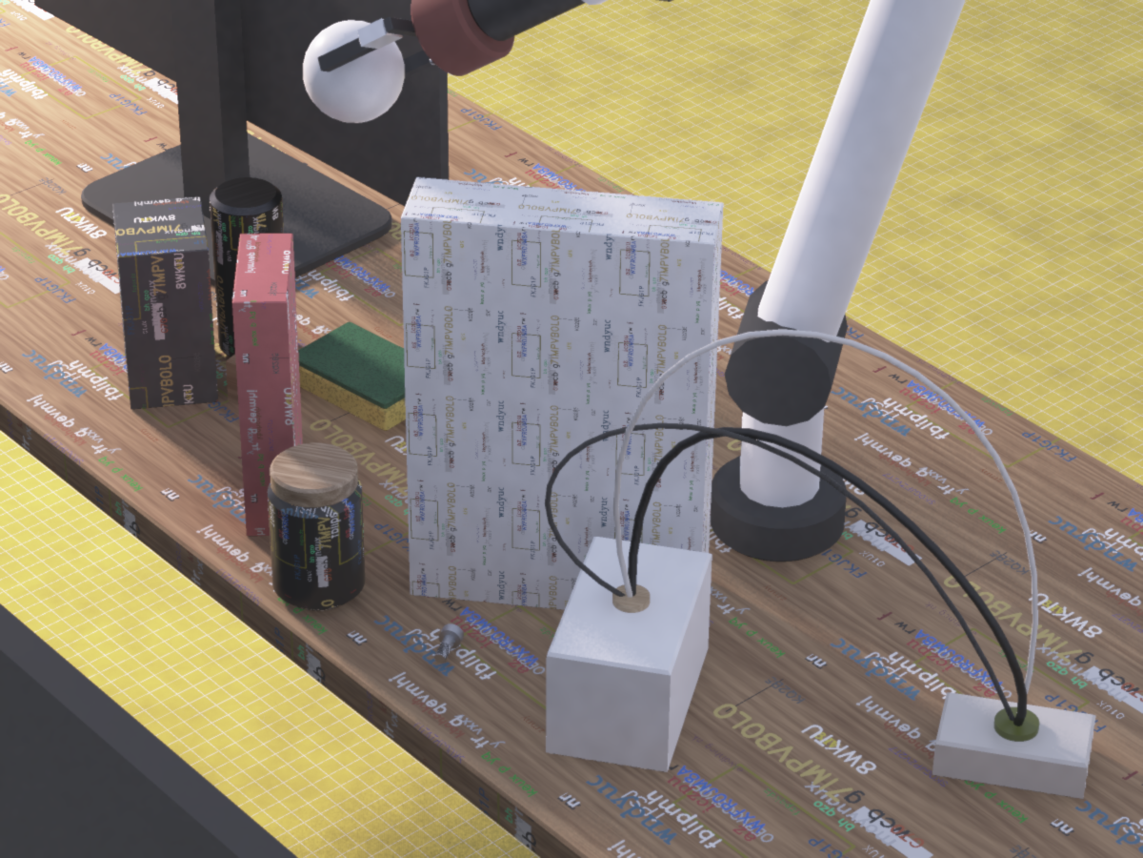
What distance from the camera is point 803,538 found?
2.147m

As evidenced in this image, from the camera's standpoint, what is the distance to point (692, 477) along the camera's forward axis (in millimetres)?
2036

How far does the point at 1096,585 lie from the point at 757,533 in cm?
23.4

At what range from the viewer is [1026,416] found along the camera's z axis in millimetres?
3580

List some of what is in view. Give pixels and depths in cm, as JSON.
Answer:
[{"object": "box", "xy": [265, 364], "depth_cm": 210.0}]

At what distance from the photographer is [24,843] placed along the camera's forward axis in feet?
5.209

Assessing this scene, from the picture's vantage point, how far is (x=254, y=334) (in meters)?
2.086

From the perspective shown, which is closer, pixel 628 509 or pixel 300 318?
pixel 628 509

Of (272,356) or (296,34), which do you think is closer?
(272,356)

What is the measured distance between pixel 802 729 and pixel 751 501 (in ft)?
0.676

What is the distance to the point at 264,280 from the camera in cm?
209.5

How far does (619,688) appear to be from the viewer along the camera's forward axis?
6.382ft

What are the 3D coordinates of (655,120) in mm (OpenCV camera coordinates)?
(111, -407, 4152)

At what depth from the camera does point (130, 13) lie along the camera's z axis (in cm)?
253.3

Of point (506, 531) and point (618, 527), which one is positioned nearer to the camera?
point (618, 527)

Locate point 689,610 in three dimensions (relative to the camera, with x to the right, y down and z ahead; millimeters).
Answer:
(74, 114, 1981)

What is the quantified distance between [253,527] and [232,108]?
16.72 inches

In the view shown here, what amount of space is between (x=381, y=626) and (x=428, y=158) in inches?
15.71
